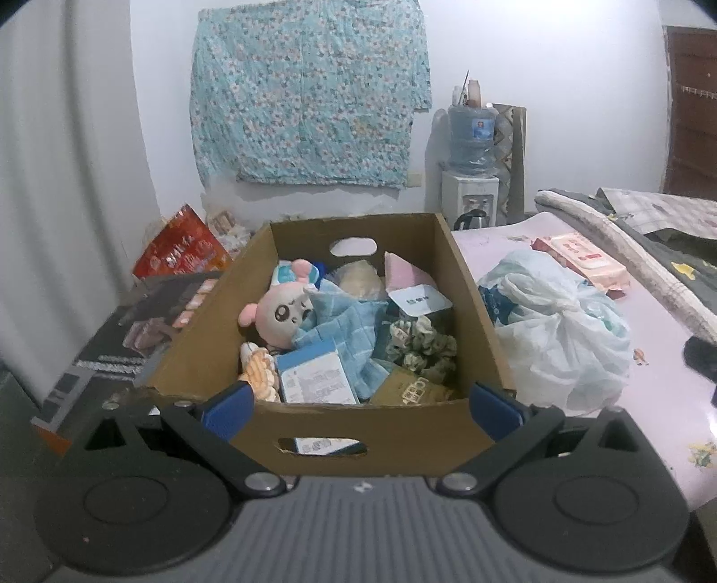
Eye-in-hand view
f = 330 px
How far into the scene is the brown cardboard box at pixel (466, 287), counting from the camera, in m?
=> 0.33 m
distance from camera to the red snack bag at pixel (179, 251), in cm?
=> 132 cm
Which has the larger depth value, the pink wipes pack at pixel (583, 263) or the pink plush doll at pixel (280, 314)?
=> the pink wipes pack
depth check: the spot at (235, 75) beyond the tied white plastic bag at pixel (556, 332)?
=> yep
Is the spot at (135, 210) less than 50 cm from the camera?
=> nope
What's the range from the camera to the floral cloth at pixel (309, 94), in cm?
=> 152 cm
